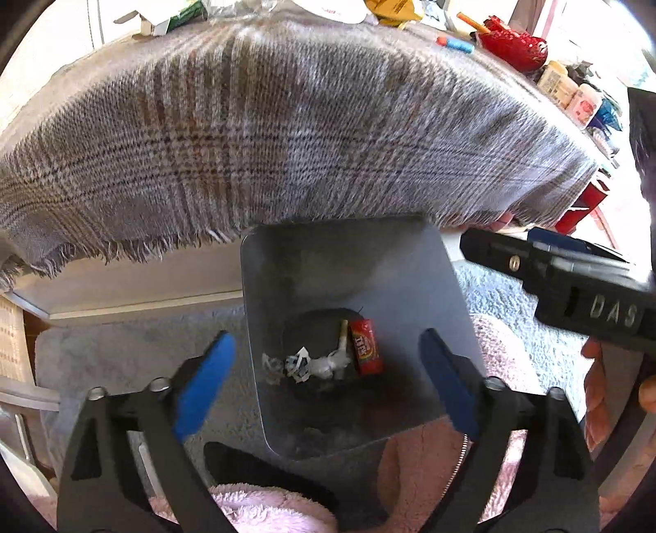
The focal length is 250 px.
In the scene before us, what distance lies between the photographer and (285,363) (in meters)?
0.169

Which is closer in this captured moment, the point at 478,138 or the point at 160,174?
the point at 160,174

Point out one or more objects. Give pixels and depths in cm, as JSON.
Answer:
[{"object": "red candy wrapper", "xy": [366, 346], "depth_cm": 18.1}, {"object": "grey bin", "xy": [353, 262], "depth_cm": 21.1}, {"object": "tube", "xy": [342, 334], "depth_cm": 18.5}]

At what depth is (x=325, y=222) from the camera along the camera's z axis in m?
0.221

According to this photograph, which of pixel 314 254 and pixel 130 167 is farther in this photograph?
pixel 314 254

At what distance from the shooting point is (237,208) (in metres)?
0.170

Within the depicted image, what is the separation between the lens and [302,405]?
15.7 centimetres

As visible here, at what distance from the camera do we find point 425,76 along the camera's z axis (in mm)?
101

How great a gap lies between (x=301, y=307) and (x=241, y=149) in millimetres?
120

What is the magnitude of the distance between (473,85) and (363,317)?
0.609 feet

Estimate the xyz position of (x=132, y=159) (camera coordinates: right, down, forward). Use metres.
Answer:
(-0.111, -0.059, 0.101)

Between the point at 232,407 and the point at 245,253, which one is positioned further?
the point at 232,407

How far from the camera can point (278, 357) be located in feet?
0.557

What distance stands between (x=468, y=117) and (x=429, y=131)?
0.032 meters

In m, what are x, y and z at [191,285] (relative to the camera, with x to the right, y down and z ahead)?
(-0.195, 0.030, 0.321)

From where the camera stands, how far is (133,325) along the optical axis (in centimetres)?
33.4

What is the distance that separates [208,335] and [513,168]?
46.4 cm

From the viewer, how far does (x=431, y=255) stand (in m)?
0.227
